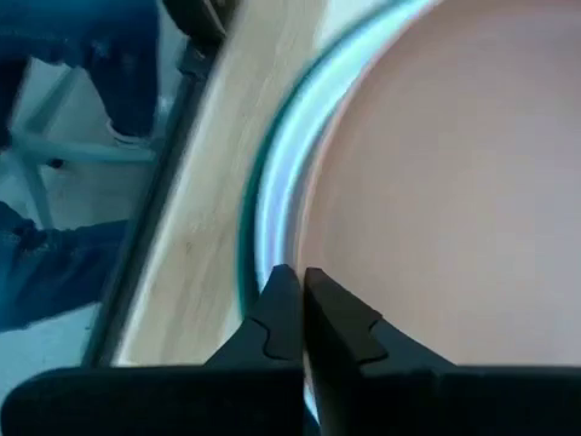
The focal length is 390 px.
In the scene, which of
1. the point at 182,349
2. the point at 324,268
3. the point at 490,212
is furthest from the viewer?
the point at 182,349

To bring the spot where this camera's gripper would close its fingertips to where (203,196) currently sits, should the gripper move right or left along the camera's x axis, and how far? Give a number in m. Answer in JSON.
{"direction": "left", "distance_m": 0.052}

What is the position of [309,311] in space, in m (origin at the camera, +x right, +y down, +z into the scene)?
(0.004, 0.021, 0.087)

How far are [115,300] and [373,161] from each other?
15.6cm

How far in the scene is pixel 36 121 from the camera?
2.984 ft

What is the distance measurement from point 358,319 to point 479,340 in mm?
85

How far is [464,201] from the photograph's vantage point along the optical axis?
0.141 meters

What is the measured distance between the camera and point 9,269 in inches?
16.88

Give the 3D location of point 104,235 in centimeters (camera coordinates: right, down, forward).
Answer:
(-24.5, 2.3, 50.1)

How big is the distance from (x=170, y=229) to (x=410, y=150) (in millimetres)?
135

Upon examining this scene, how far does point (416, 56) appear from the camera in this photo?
0.127m

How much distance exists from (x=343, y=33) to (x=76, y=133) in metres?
0.947

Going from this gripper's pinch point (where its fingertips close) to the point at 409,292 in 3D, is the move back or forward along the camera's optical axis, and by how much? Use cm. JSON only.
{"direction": "forward", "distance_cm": 2.3}

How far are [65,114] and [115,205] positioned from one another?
0.868 feet

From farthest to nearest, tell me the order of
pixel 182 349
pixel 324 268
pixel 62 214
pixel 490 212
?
pixel 62 214 > pixel 182 349 > pixel 490 212 > pixel 324 268

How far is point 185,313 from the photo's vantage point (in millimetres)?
204

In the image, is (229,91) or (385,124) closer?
(385,124)

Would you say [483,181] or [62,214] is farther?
[62,214]

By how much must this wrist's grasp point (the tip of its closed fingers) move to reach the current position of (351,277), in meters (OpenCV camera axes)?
(0.015, 0.001, 0.017)

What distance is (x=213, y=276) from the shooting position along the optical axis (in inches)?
8.10

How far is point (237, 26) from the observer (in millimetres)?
224

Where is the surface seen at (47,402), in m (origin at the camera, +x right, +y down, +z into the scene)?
(-0.022, 0.017, 0.034)

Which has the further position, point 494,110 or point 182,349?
point 182,349

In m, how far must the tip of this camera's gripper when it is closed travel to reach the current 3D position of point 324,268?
0.015

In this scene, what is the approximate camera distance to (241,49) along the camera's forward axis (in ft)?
0.727

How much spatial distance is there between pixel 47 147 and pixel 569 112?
100.2 cm

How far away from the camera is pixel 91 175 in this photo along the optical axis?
996mm
